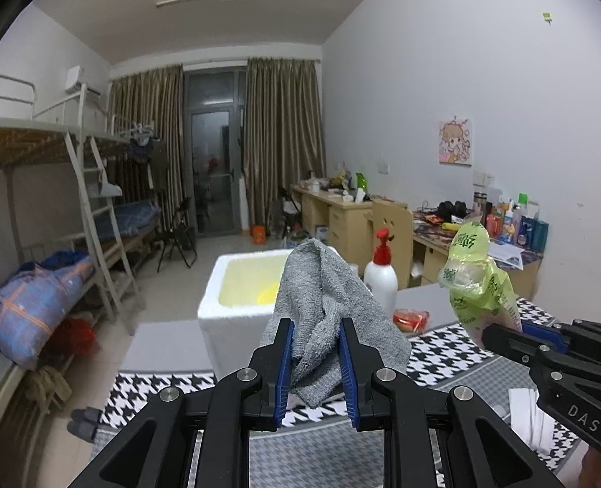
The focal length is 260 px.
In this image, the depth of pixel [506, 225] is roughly 0.98 m.
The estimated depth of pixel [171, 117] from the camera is 3.04 m.
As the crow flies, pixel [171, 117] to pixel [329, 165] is 2.45 m.
